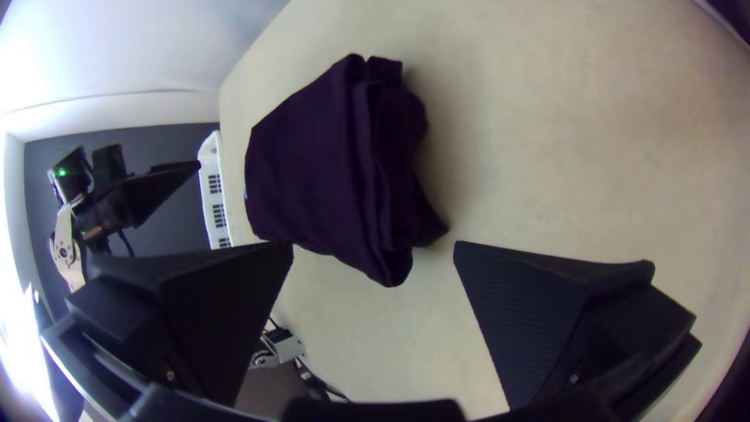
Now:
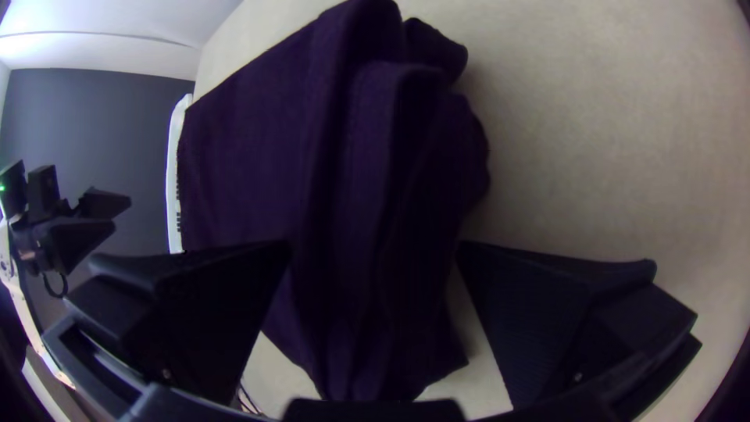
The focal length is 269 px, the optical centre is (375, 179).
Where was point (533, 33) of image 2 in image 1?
[438, 43]
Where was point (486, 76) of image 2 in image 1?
[419, 73]
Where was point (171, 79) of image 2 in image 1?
[188, 124]
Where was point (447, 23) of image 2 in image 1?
[396, 49]
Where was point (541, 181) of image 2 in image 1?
[455, 117]
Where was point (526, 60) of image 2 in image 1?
[436, 59]
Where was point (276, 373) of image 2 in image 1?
[336, 324]
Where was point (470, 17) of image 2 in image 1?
[407, 43]
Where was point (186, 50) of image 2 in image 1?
[200, 95]
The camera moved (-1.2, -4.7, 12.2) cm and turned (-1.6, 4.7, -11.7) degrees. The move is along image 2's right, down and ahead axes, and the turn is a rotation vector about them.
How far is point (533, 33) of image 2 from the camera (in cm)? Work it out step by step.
In image 1: (438, 43)
Lens distortion: too large to triangulate
Depth ≈ 10.0 cm
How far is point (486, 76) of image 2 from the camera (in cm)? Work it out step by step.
In image 1: (419, 73)
Lens distortion: too large to triangulate
Depth ≈ 11.8 cm
